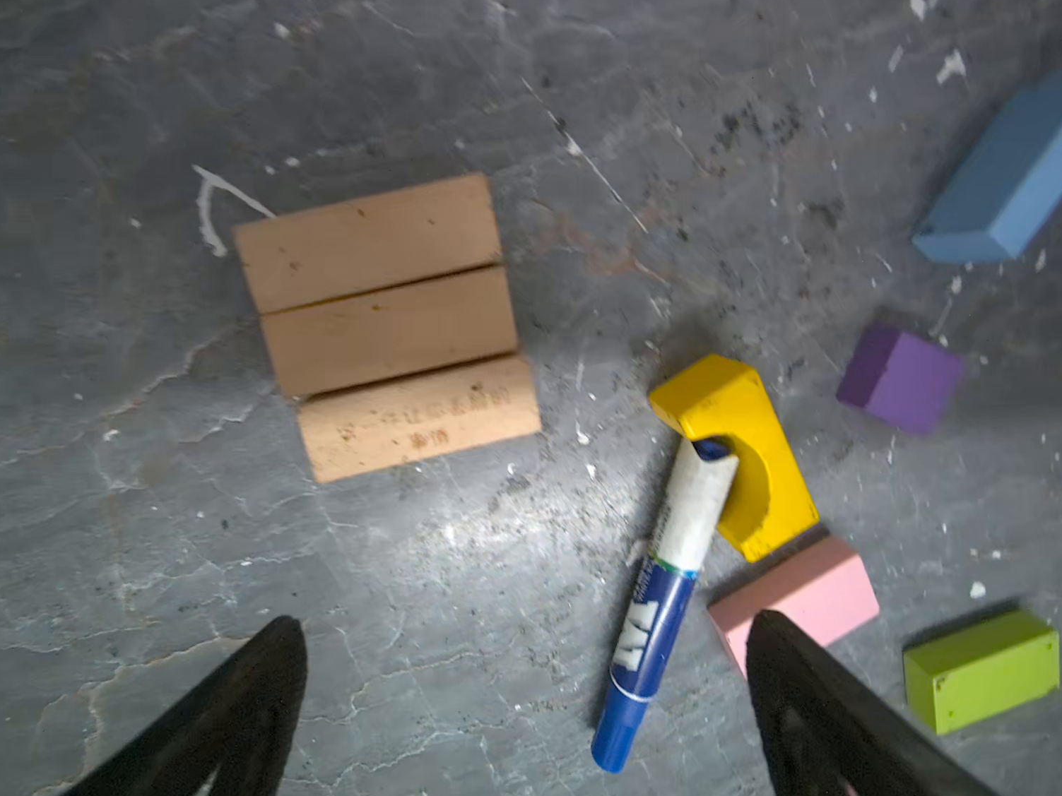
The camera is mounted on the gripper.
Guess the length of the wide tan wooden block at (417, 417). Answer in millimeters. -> Roughly 74 mm.
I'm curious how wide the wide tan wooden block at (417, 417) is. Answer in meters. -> Roughly 0.026 m.
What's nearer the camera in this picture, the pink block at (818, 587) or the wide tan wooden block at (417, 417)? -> The wide tan wooden block.
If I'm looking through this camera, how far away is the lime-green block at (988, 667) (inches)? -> Roughly 7.9 in.
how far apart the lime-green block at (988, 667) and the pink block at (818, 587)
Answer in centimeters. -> Roughly 9.4 cm.
